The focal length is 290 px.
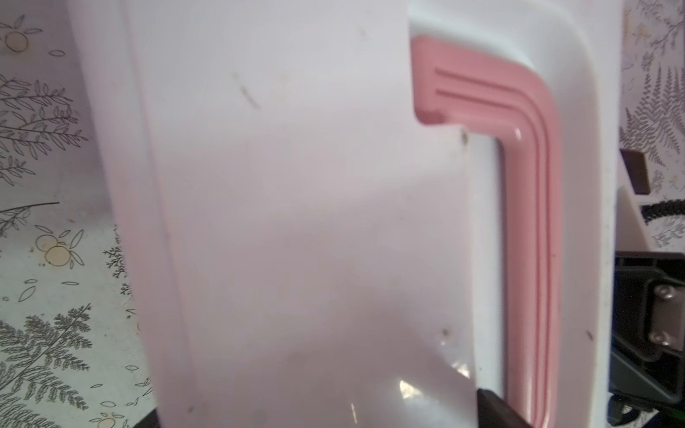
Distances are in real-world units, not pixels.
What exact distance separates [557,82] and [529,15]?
22 mm

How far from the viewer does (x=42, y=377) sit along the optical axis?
14.0 cm

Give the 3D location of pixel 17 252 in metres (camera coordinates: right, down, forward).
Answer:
(-0.160, 0.018, 0.136)

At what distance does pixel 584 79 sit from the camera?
91 mm

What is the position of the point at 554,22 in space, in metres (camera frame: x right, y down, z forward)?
(0.058, -0.049, 0.086)

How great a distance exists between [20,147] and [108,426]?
144 millimetres

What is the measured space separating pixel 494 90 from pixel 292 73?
0.06 meters

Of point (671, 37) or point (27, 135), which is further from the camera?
point (671, 37)

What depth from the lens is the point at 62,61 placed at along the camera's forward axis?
0.14m

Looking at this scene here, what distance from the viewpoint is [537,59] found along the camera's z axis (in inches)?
3.52

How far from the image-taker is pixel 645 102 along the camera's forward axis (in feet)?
1.03

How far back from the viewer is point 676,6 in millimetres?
322

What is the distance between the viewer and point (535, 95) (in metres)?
0.09

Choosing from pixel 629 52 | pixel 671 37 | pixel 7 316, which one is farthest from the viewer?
pixel 671 37

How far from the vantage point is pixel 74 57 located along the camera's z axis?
144 millimetres

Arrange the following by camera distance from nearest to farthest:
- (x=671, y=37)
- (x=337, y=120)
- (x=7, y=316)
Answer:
1. (x=337, y=120)
2. (x=7, y=316)
3. (x=671, y=37)

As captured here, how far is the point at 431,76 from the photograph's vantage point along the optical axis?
0.237ft

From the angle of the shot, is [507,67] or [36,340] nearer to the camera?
[507,67]

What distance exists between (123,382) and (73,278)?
60 mm

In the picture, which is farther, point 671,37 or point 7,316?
point 671,37

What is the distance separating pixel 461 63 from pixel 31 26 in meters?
0.19

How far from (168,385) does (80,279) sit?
132mm

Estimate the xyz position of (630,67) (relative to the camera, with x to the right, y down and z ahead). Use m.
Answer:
(0.282, -0.132, 0.303)
